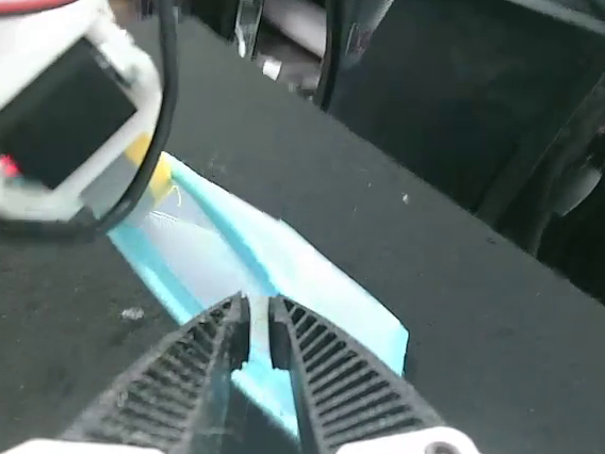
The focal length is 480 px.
- ok so point (563, 432) and point (76, 97), which one is further away from the camera in this shot
Options: point (563, 432) | point (76, 97)
- point (563, 432)
- How much extra depth does point (371, 175) have over point (604, 384)?
Options: 9.1 inches | 20.0 inches | 4.1 inches
- 4.1 inches
- Estimate the camera's range to point (500, 392).
Options: 12.2 inches | 5.7 inches
- 12.2 inches
- How far into the scene is point (91, 354), counting from the camera?
Options: 5.1 inches | 10.1 inches
- 10.1 inches
- What's the distance to point (5, 244) from the camera position?
Options: 54.6 inches | 25.1 inches | 11.5 inches | 5.3 inches
- 11.5 inches
